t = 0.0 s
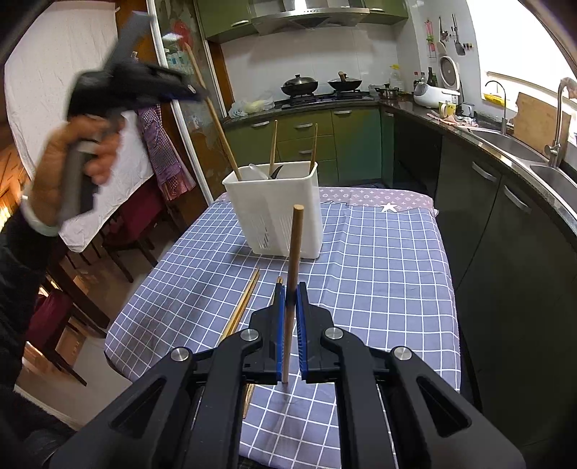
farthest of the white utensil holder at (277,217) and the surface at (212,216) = The surface at (212,216).
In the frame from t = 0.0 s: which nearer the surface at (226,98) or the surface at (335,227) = The surface at (335,227).
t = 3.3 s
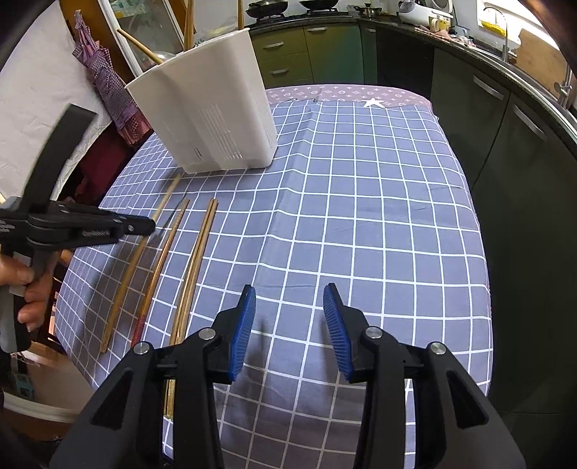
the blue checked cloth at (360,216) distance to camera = 8 in.
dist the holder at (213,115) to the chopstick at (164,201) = 6 in.
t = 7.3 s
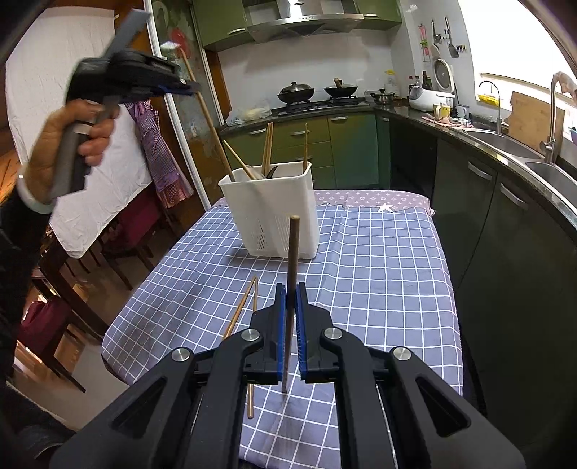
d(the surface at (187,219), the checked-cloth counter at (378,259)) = 59 in.
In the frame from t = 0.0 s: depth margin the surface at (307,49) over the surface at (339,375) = 58 in.
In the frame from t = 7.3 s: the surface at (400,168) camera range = 51 in.
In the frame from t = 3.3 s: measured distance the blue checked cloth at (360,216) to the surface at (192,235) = 7 in.
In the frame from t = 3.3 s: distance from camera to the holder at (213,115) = 7 in.
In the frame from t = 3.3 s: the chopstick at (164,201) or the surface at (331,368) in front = The surface at (331,368).
